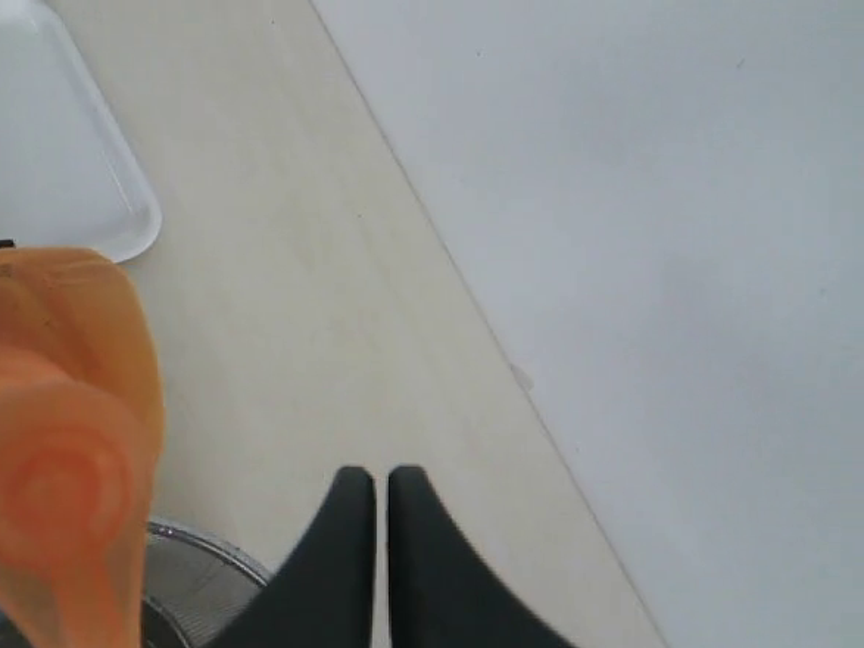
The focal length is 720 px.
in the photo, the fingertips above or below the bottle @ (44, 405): below
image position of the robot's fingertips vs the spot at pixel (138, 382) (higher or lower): lower
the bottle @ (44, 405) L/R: left
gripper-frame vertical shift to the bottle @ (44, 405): up: 26 mm
